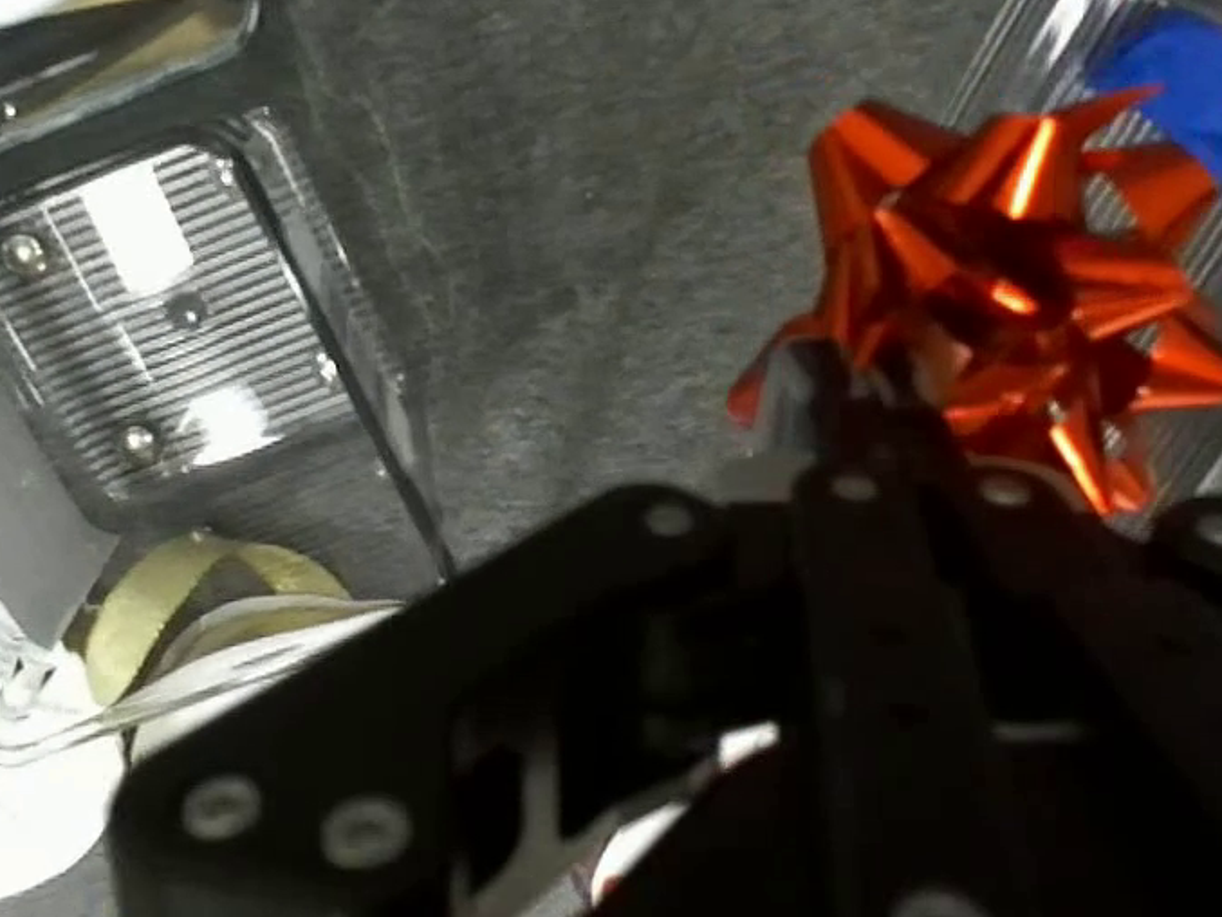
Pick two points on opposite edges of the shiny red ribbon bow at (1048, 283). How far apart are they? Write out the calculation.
True size ≈ 4.9 cm
Edges: (817, 224), (1206, 323)
Apparent size = √((1206 - 817)² + (323 - 224)²) = 401 px
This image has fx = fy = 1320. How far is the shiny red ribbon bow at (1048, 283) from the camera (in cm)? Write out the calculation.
Depth = focal length · true size / apparent size = 1320 · 4.9 / 401 = 16.1 cm
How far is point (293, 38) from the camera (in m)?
0.28
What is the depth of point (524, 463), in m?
0.32
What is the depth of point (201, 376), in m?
0.31
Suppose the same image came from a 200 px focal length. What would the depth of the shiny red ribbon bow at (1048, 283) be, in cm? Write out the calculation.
Depth = focal length · true size / apparent size = 200 · 4.9 / 401 = 2.4 cm
